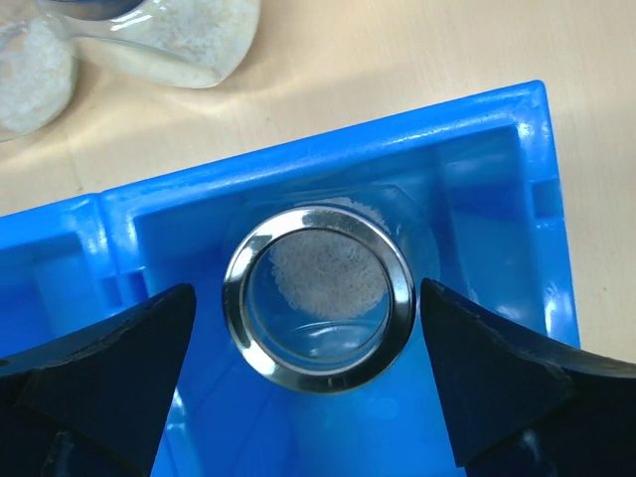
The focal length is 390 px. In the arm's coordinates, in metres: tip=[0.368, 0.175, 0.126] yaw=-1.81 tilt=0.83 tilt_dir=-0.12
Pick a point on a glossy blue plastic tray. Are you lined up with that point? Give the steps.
Glossy blue plastic tray: at (473, 159)
Spot straight below the gripper: (332, 264)
Offset right in the picture ≈ 0.066 m
Offset up in the picture ≈ 0.051 m
Picture right, in the arm's axes = (cos(yaw), sin(yaw)) = (cos(-1.81), sin(-1.81)) = (-0.237, -0.972)
Picture up, in the arm's axes = (-sin(yaw), cos(yaw)) = (0.972, -0.237)
Move = offset right · picture right + offset up · picture up = 0.066 · (-0.237, -0.972) + 0.051 · (0.972, -0.237) = (0.034, -0.076) m
Goal = tip + move = (0.368, 0.175) + (0.034, -0.076) = (0.402, 0.099) m
Length of the move = √(0.034² + (-0.076)²) = 0.083 m
Lined up (within 0.02 m)? 0.083 ≥ 0.02, so no
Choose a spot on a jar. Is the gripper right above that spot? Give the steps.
Jar: at (186, 44)
Spot straight below the gripper: (332, 264)
Offset right in the picture ≈ -0.072 m
Offset up in the picture ≈ 0.122 m
Picture right, in the arm's axes = (cos(yaw), sin(yaw)) = (cos(-1.81), sin(-1.81)) = (-0.237, -0.972)
Picture up, in the arm's axes = (-sin(yaw), cos(yaw)) = (0.972, -0.237)
Move = offset right · picture right + offset up · picture up = -0.072 · (-0.237, -0.972) + 0.122 · (0.972, -0.237) = (0.136, 0.041) m
Goal = tip + move = (0.368, 0.175) + (0.136, 0.041) = (0.504, 0.216) m
Length of the move = √(0.136² + 0.041²) = 0.142 m
Lined up (within 0.02 m)? 0.142 ≥ 0.02, so no
